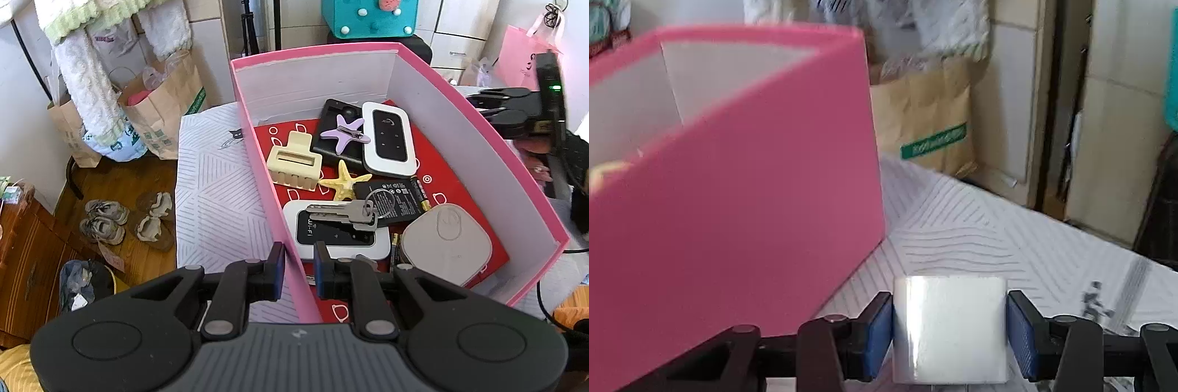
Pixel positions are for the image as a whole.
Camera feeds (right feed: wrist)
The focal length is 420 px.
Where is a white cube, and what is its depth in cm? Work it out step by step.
Location: (949, 327)
Edges: (895, 329), (1005, 329)
Size in pixels = 1005 − 895 = 110 px
Real size ≈ 3.3 cm
Distance = focal length × real size ÷ size in pixels = 420 × 3.3 ÷ 110 = 12.6 cm
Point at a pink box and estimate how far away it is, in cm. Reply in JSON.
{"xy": [730, 183], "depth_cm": 12.0}
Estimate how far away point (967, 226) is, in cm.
23.1
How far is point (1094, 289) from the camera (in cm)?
19.6
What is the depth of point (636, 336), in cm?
9.6
